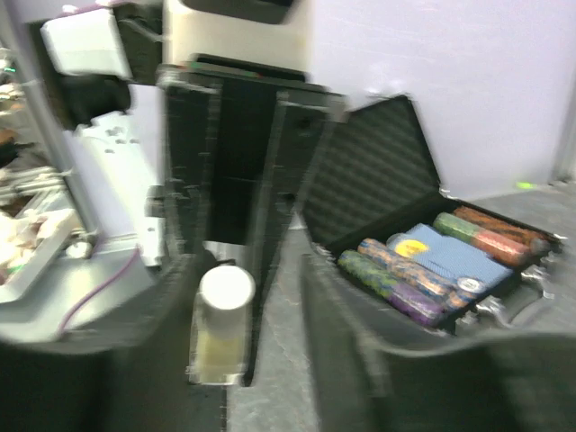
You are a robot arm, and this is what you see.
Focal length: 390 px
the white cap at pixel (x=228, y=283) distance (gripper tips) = 1 in
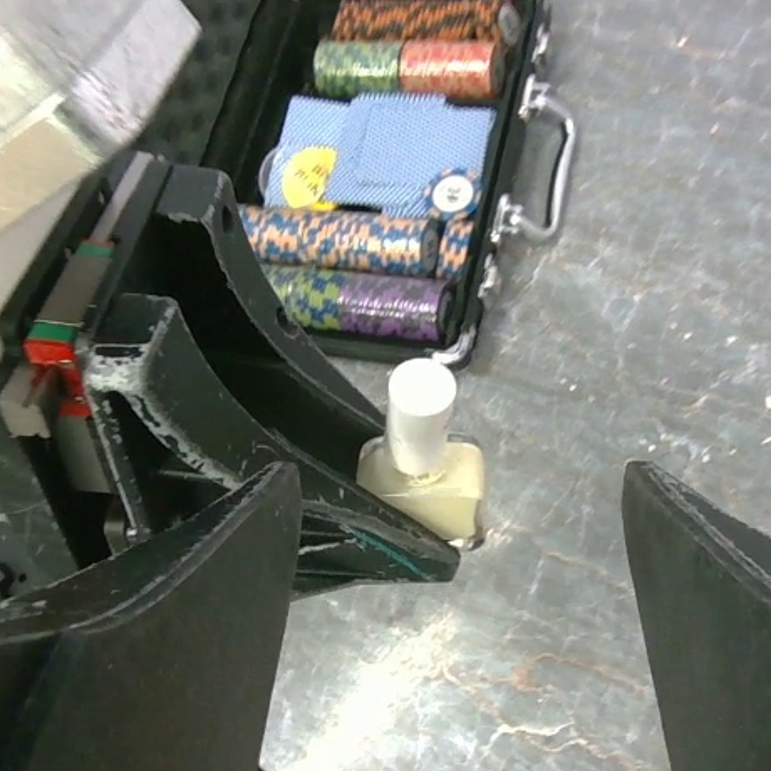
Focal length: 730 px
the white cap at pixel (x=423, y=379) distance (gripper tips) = 1 in
